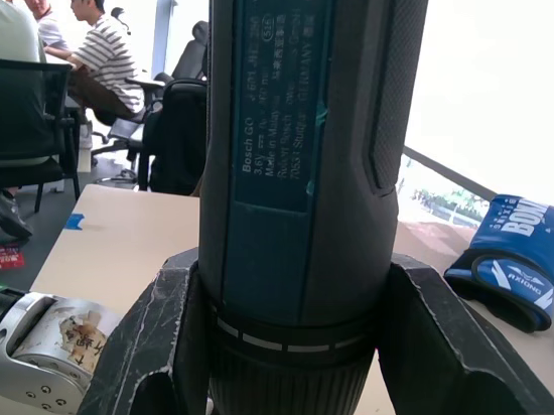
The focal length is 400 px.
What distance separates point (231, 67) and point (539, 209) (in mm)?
691

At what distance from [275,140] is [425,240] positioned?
0.67 m

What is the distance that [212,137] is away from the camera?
66 mm

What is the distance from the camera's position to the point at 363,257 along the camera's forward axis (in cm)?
6.9

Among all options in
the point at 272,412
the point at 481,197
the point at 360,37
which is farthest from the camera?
the point at 481,197

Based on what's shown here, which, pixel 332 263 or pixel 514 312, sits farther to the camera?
pixel 514 312

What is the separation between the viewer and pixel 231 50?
0.06 m

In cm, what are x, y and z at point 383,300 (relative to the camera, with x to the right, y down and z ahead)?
(2.1, 1.8, 7.9)

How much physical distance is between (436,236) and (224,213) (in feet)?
2.31

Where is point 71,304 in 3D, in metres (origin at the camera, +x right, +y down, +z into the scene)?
(-0.126, 0.059, 0.236)

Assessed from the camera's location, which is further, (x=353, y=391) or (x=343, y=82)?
(x=353, y=391)

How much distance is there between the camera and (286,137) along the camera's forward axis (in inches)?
2.40

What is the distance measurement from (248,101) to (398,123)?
0.02 metres

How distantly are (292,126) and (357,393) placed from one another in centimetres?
6.1

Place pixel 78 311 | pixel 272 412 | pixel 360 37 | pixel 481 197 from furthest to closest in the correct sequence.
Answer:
pixel 481 197
pixel 78 311
pixel 272 412
pixel 360 37

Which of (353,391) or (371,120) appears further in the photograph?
(353,391)

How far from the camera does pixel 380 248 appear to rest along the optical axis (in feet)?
0.23

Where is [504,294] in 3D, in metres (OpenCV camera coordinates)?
(0.278, 0.107, 0.494)

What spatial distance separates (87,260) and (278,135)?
407 millimetres

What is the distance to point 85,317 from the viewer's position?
23.1 cm

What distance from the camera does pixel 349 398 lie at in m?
0.08

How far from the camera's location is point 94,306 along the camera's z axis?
241 millimetres

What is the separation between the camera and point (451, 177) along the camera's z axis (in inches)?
41.97
